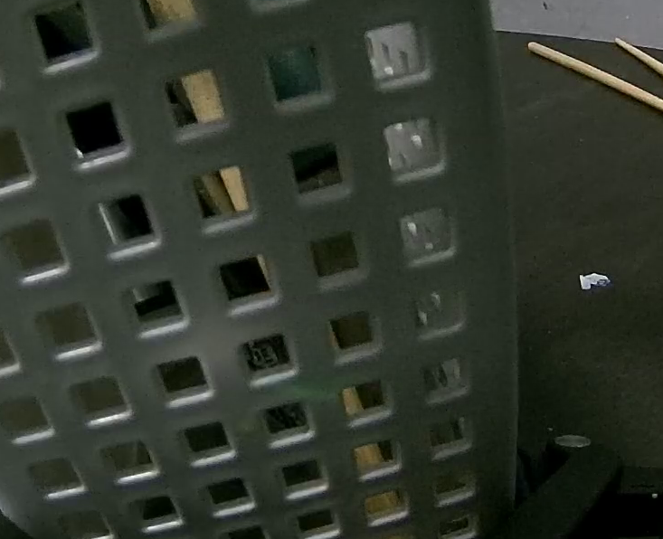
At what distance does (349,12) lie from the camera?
63 mm

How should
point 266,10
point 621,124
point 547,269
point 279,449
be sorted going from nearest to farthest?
point 266,10 < point 279,449 < point 547,269 < point 621,124

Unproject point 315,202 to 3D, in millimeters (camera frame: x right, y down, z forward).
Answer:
(-2, -7, 71)

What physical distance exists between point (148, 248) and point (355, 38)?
30 mm

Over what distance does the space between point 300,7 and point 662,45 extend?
1.650 feet

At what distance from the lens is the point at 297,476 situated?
89 millimetres

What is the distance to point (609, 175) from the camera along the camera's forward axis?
290 mm

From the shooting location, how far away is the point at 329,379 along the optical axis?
0.264 ft

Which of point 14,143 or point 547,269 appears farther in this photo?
point 547,269

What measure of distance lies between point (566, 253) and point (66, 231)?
210 millimetres

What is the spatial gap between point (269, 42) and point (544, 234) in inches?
8.45

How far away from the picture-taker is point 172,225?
6.8 centimetres

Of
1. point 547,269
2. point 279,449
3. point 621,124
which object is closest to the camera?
point 279,449

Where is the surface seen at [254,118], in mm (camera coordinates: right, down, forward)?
(-7, -15, 65)

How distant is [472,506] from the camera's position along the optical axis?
0.096 meters

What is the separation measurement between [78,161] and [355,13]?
0.031 meters

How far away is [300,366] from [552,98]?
37.0 centimetres

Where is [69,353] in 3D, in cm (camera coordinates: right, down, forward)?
(-2.9, 1.0, 7.2)

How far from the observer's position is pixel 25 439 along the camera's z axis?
0.075 metres

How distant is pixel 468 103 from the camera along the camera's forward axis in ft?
0.230

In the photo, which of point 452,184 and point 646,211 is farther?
point 646,211

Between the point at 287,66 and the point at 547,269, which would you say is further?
the point at 547,269

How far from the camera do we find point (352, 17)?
0.063 metres
